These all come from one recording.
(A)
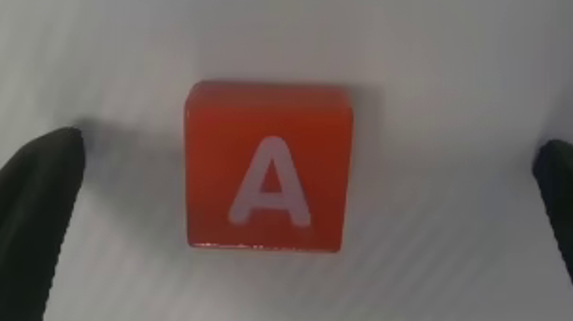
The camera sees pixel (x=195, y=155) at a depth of 11 cm.
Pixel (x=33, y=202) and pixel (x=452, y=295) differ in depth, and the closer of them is pixel (x=33, y=202).
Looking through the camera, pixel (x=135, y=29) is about 12 cm away.
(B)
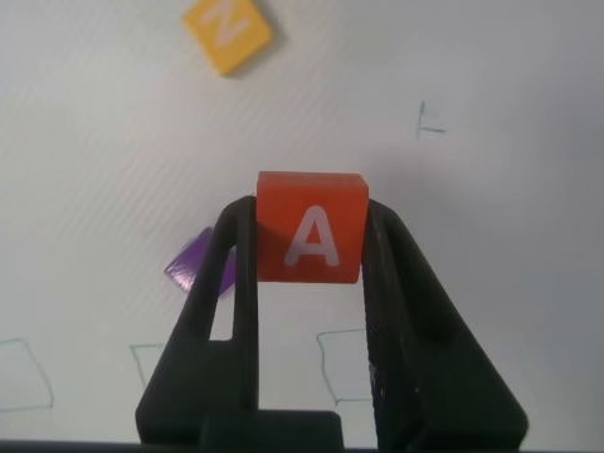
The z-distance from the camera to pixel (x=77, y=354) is 24 cm.
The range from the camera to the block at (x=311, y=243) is 12 cm.
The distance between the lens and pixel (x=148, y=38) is 19 cm.
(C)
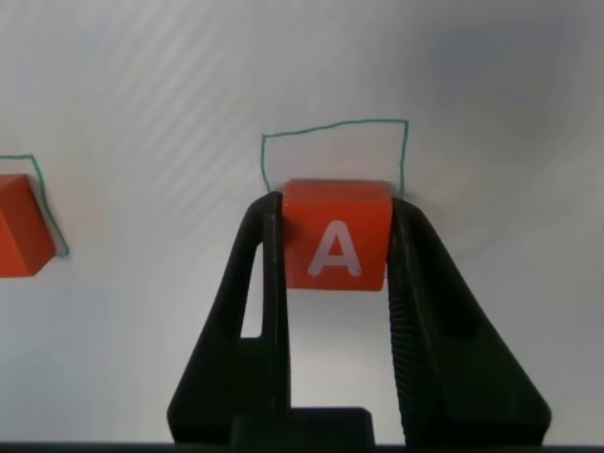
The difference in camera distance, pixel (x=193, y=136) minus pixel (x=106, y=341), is -4 cm.
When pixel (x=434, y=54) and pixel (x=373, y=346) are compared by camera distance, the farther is pixel (x=373, y=346).
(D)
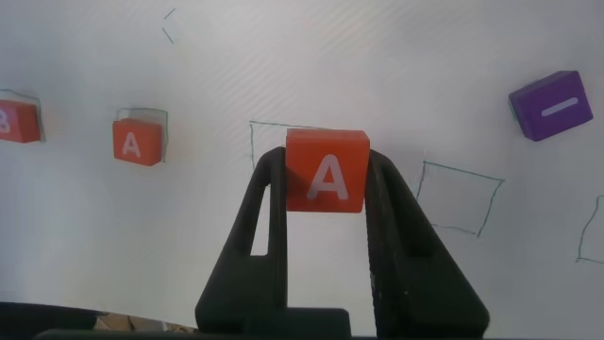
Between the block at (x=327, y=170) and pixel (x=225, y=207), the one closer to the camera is the block at (x=327, y=170).
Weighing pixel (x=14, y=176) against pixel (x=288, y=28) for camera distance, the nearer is pixel (x=288, y=28).
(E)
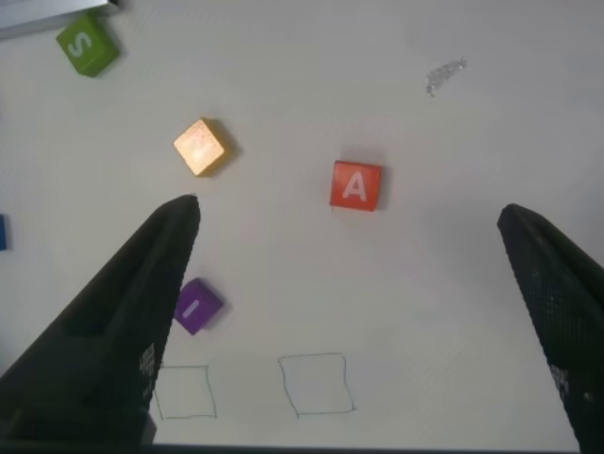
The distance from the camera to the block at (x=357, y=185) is 27 cm.
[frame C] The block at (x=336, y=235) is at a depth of 11 cm.
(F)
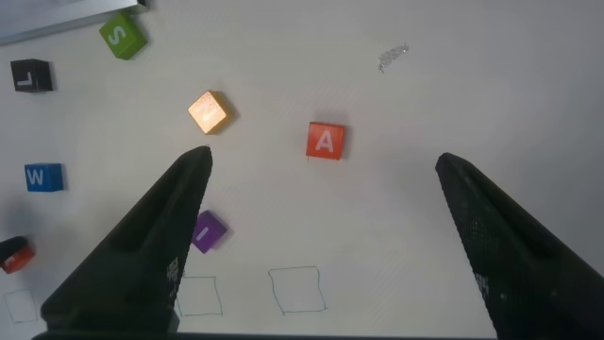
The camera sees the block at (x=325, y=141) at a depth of 26 cm.
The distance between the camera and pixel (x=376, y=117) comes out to 27 cm.
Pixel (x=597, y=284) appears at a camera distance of 7 cm.
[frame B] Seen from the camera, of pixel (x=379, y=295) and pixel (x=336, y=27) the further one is pixel (x=336, y=27).
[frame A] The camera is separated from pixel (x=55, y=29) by 12 cm.
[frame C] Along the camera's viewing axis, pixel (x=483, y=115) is 11 cm out.
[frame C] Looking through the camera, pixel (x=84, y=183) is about 12 cm away.
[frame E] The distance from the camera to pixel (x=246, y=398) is 32 cm.
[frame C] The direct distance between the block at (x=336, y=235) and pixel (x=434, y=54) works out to 5 cm.
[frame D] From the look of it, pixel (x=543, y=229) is 21 cm from the camera.
